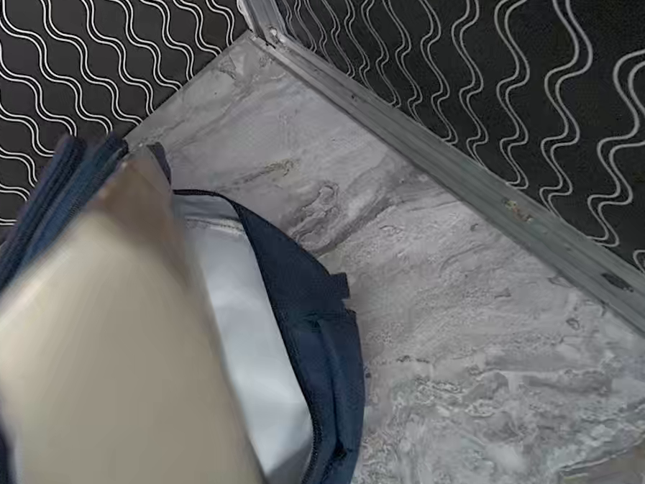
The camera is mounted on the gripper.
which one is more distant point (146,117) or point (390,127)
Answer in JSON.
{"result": "point (146,117)"}
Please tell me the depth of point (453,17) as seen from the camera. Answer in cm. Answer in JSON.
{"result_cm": 41.4}
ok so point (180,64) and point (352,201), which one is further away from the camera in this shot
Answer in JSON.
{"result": "point (180,64)"}
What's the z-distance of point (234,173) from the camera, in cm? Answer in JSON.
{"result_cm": 61.6}
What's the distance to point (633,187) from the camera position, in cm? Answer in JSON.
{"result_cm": 41.8}
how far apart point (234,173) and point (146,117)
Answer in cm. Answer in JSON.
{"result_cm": 21.4}
